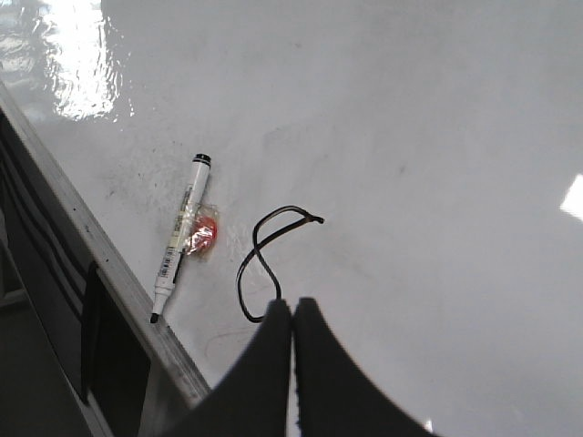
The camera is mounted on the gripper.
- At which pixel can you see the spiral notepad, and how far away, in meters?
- I can't spot any spiral notepad.
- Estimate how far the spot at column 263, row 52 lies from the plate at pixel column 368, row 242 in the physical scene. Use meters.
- This photo doesn't show any plate.
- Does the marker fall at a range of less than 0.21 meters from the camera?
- No.
